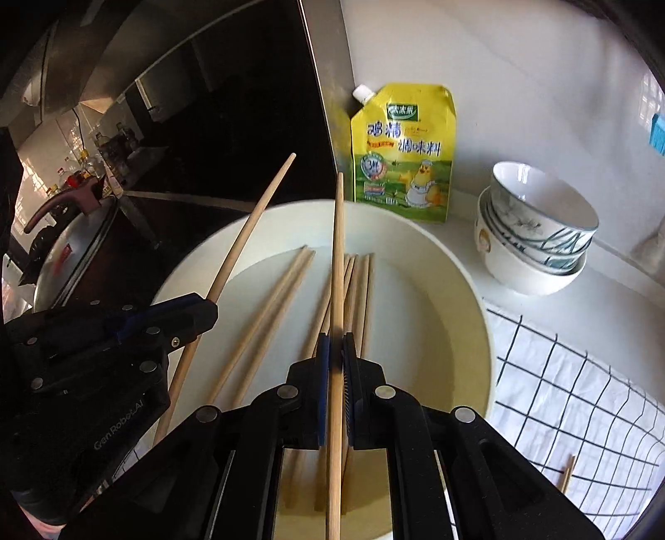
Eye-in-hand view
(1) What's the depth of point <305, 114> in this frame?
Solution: 21 cm
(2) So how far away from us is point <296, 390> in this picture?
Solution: 8 cm
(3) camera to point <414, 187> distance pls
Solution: 27 cm
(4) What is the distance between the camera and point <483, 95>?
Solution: 17 cm
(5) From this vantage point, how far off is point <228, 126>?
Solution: 26 cm
